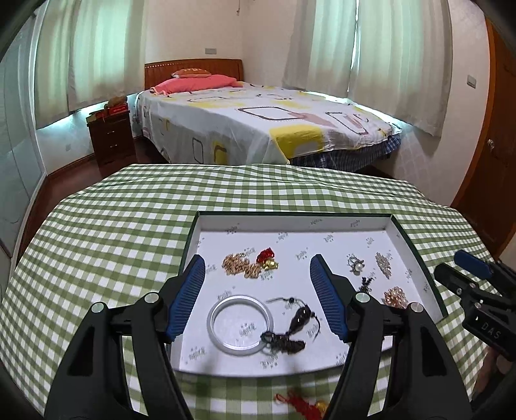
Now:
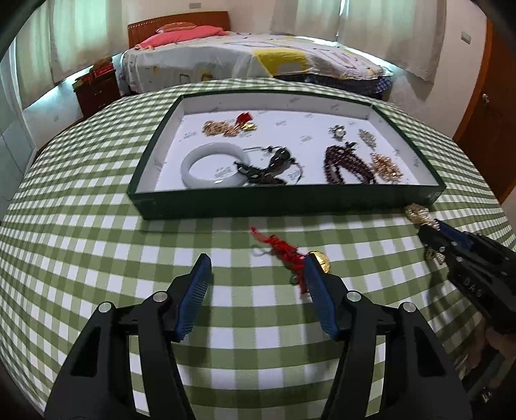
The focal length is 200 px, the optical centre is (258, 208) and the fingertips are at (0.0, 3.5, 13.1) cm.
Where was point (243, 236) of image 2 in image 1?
[267, 392]
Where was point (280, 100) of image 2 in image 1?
[301, 222]
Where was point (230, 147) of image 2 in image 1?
[253, 302]
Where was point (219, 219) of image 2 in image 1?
[246, 378]
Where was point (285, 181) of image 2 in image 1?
[304, 342]
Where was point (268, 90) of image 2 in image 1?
[290, 212]
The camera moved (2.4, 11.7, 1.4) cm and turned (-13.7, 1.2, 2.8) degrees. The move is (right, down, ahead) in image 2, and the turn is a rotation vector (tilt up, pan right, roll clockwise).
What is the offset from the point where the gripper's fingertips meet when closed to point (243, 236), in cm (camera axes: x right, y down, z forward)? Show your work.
In image 1: (267, 392)
Lens distortion: too large to triangulate
Estimated depth ≈ 15.1 cm
Right of the camera = (x − centre x) × depth ÷ focal length = (243 − 258) × 15.1 ÷ 200 = -1.1 cm
Down from the camera = (y − centre y) × depth ÷ focal length = (236 − 208) × 15.1 ÷ 200 = 2.1 cm
Offset = (right, down, depth) − fingertips = (-1.1, 2.1, 15.1) − (0.0, 3.5, 13.1) = (-1.1, -1.4, 2.0) cm
Between the fingers? no
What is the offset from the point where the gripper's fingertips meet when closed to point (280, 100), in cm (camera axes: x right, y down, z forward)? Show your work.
In image 1: (301, 222)
Lens distortion: too large to triangulate
Estimated depth ≈ 28.0 cm
Right of the camera ≈ 3.4 cm
Down from the camera ≈ -17.0 cm
Offset = (right, down, depth) − fingertips = (3.4, -17.0, 28.0) − (0.0, 3.5, 13.1) = (3.4, -20.5, 14.9) cm
Between the fingers? no
